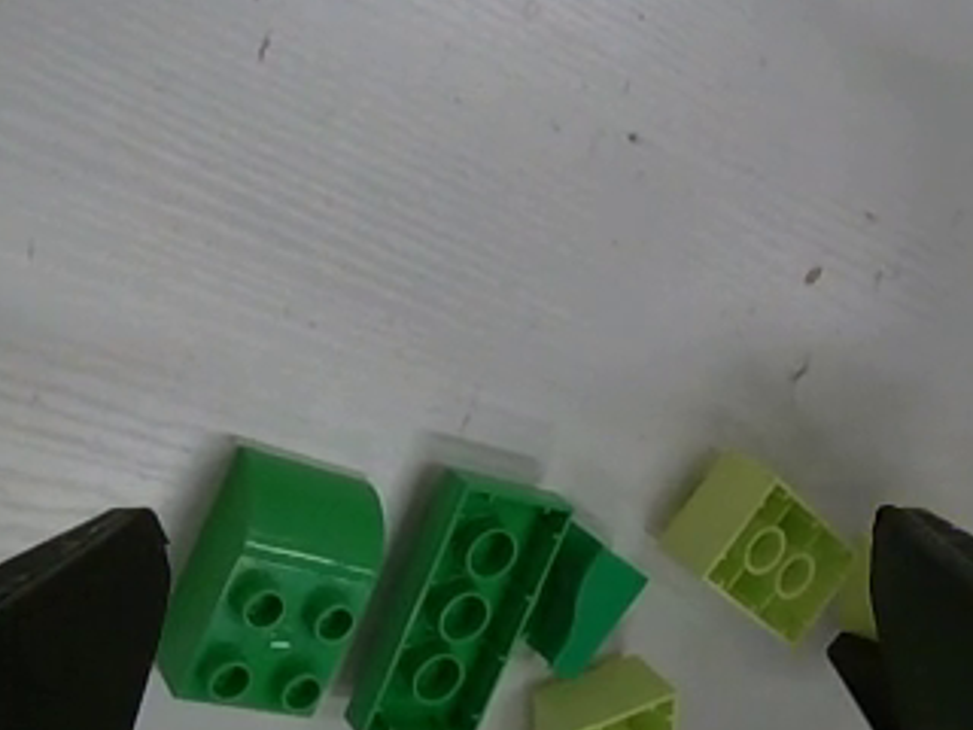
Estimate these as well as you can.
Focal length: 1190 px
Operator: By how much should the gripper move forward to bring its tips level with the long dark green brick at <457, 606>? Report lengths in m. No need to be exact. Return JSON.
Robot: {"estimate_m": 0.05}
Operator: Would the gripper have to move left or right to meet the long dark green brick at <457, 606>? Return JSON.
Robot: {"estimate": "left"}
